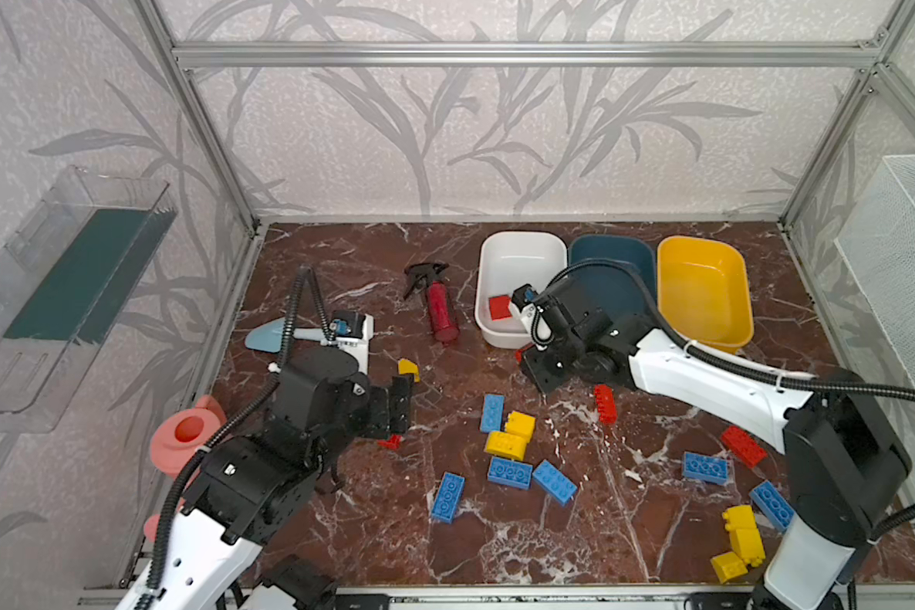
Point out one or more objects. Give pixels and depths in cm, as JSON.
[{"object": "yellow square brick", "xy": [518, 421], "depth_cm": 91.1}, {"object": "yellow curved brick", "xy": [508, 445], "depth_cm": 89.2}, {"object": "yellow small brick", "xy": [727, 566], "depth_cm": 77.5}, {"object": "blue brick", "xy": [558, 486], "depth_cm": 86.0}, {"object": "blue brick centre low", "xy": [508, 472], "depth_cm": 86.3}, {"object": "blue brick", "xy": [447, 499], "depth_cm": 83.8}]
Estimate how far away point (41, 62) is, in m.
0.715
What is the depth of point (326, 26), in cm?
94.1
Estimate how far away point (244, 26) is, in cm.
94.0
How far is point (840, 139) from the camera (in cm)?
107.9
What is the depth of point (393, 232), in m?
1.218
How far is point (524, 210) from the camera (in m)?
1.266
